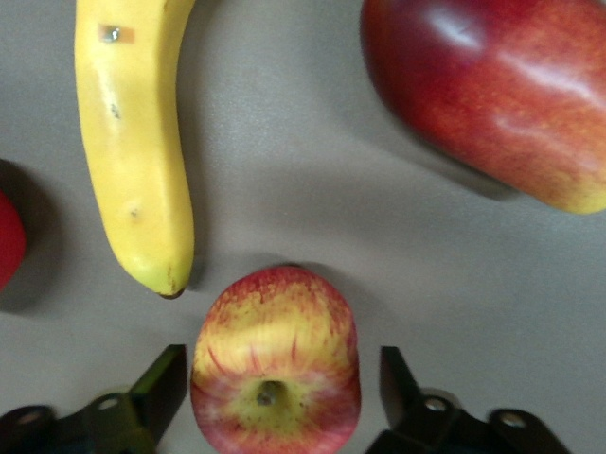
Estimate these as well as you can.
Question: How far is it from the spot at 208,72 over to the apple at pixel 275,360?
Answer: 12.8cm

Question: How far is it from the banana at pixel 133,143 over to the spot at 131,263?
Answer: 5.0cm

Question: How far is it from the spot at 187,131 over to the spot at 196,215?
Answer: 3.9cm

